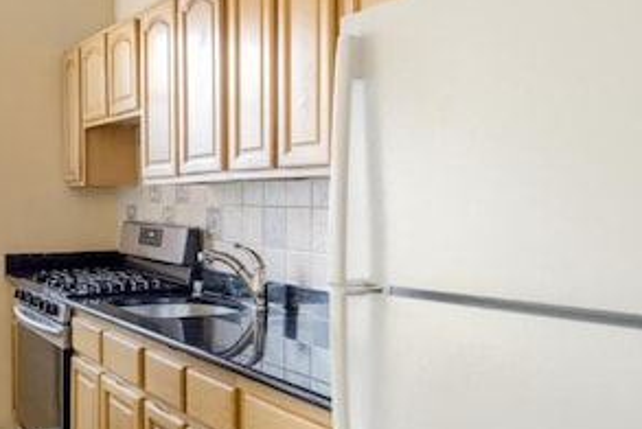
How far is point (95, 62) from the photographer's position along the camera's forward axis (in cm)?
369

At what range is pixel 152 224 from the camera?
3.79 meters

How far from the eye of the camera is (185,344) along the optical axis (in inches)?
81.0

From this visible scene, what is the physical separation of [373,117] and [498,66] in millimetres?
270

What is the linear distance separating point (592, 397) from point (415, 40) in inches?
22.7

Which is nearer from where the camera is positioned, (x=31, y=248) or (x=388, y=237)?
(x=388, y=237)

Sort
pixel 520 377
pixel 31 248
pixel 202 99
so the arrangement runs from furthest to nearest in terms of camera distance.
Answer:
pixel 31 248 → pixel 202 99 → pixel 520 377

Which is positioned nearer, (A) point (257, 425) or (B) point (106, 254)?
(A) point (257, 425)

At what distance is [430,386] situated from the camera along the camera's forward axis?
113 centimetres

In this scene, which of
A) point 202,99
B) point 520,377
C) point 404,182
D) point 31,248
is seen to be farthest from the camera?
point 31,248

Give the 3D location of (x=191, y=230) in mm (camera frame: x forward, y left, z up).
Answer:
(3405, 572, -76)

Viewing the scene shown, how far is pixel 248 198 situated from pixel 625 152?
233cm

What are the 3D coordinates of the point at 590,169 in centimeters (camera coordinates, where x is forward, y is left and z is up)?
(92, -31, 5)

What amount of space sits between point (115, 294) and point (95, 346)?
469mm

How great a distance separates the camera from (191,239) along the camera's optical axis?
11.1 feet

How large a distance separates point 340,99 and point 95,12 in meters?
3.37

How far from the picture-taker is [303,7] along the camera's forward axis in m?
2.24

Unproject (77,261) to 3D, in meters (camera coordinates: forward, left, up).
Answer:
(4.13, 1.31, -0.26)

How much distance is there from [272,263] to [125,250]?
1.32 meters

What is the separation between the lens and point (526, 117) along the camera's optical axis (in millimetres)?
999

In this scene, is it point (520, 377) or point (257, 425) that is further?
point (257, 425)

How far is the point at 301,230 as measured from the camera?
2.80 m

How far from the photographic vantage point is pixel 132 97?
3.29m
